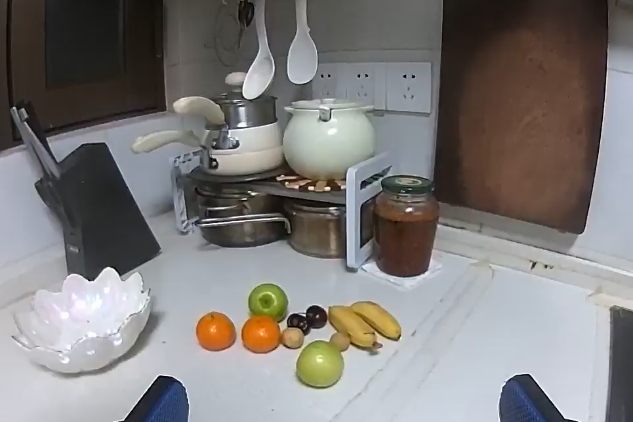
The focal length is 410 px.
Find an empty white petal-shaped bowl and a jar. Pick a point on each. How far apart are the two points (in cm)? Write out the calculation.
Empty white petal-shaped bowl: at (85, 324), depth ≈ 47.9 cm
Jar: at (405, 226), depth ≈ 58.1 cm
Offset across the image ≈ 47.1 cm
Depth offset = 58.1 - 47.9 = 10.2 cm
Total distance = √(offset across the image² + depth offset²) = √(47.1² + 10.2²) = 48.2 cm
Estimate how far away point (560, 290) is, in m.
0.582
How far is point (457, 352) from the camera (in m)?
0.457
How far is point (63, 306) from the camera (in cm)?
46.6
